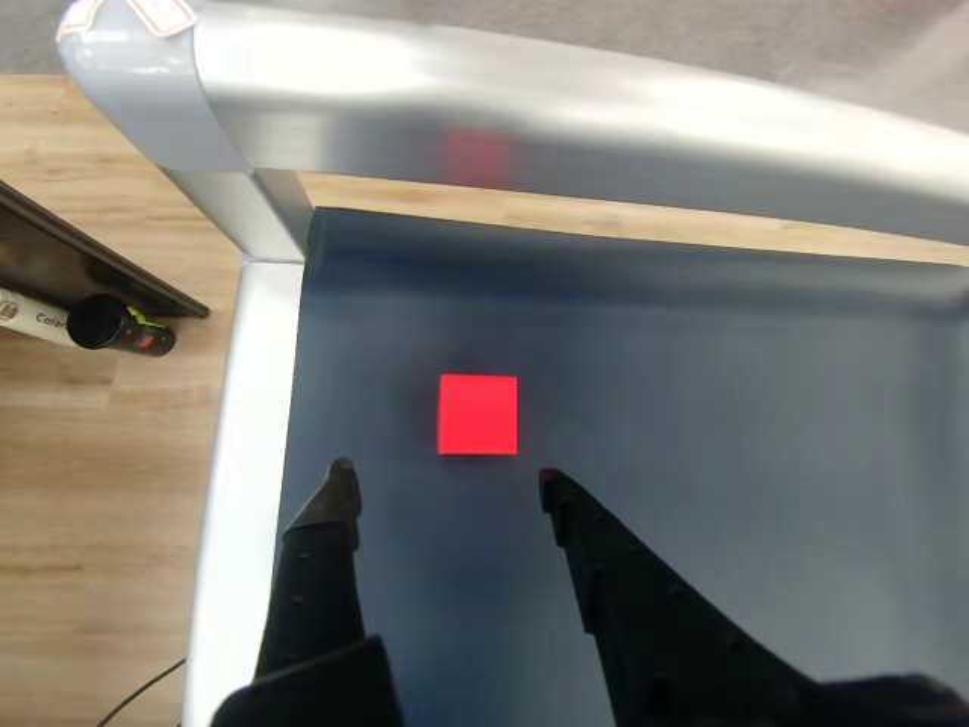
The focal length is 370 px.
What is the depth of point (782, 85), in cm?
10.8
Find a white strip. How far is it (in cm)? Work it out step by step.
Location: (233, 579)
Edge pixels: (209, 491), (279, 499)
Span in pixels = √((279 − 209)² + (499 − 491)²) = 70 px
Physical span ≈ 2.9 cm
Distance = focal length × physical span / span in pixels = 370 × 2.9 / 70 = 15.3 cm
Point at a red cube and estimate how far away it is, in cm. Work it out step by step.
Location: (476, 405)
Edge pixels: (438, 414), (517, 414)
Span in pixels = 517 − 438 = 79 px
Physical span ≈ 3.0 cm
Distance = focal length × physical span / span in pixels = 370 × 3.0 / 79 = 14.1 cm
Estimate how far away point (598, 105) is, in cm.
10.0
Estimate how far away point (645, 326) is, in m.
0.195
